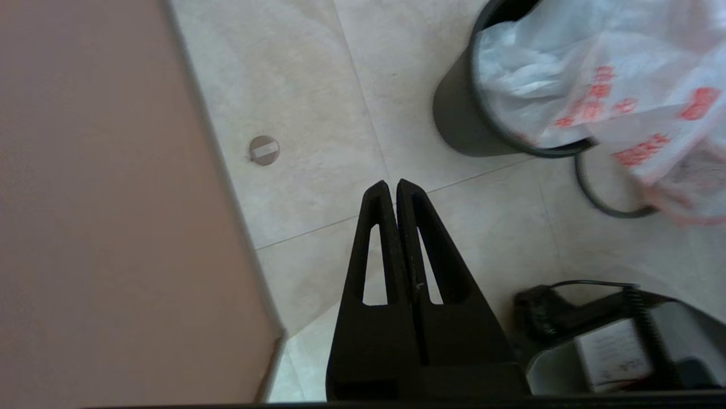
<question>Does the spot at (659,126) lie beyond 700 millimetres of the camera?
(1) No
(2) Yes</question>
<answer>(1) No</answer>
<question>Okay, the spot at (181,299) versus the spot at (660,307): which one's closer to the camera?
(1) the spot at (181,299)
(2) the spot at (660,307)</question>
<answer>(1) the spot at (181,299)</answer>
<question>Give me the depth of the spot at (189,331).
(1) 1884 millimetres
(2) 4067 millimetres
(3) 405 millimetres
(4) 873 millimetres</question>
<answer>(3) 405 millimetres</answer>
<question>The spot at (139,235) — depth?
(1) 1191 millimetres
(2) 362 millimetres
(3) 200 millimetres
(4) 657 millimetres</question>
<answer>(2) 362 millimetres</answer>
